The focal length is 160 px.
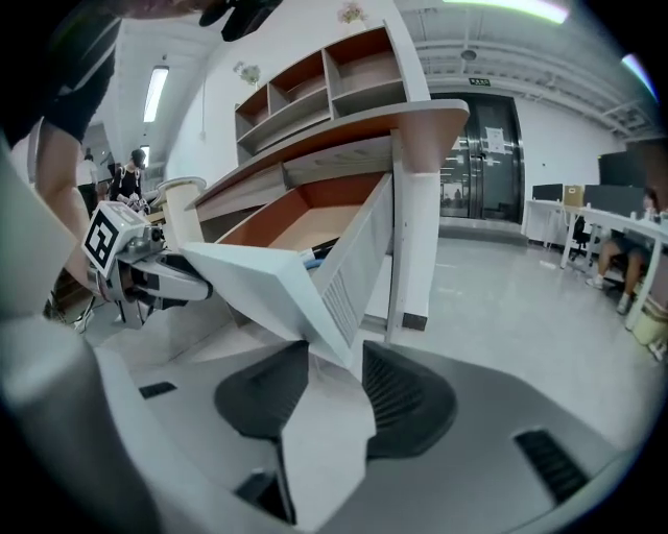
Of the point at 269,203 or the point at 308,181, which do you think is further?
the point at 308,181

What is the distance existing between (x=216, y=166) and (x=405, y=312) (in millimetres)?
1855

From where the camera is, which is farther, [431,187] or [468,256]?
[468,256]

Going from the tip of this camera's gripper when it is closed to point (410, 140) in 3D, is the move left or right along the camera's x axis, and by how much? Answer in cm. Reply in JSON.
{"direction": "right", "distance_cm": 12.5}

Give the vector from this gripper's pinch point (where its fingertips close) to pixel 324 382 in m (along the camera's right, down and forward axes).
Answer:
(-0.025, 0.390, 0.408)

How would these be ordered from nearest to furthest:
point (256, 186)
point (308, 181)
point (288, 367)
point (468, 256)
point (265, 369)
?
point (265, 369), point (288, 367), point (308, 181), point (256, 186), point (468, 256)

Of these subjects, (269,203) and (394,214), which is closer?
(394,214)

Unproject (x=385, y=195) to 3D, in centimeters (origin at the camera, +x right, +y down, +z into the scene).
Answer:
(6.1, -8.0, 17.0)

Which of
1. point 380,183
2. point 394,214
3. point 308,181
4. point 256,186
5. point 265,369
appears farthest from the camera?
point 256,186

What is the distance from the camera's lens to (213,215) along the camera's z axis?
0.475 metres

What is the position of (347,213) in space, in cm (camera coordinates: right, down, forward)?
(2.5, -8.7, 26.0)

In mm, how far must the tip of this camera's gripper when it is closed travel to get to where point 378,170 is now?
226

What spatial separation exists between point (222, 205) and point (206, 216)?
0.197 m

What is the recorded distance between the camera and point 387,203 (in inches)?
7.09

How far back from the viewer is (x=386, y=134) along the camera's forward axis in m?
0.172

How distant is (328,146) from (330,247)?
0.565ft

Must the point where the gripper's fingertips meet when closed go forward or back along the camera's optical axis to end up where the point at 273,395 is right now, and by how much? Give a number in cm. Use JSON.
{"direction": "back", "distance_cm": 3.6}

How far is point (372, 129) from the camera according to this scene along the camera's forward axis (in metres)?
0.161

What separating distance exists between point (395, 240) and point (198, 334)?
1.228m

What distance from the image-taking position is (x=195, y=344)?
782mm

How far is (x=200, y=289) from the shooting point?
0.154m

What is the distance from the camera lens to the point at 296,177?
0.888 feet

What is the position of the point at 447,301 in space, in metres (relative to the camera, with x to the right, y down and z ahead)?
(0.730, 0.239, 0.866)

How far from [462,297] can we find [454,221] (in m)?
2.144

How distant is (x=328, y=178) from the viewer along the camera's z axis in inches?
10.13

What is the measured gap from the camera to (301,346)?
0.101m

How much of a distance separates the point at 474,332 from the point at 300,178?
0.982 m
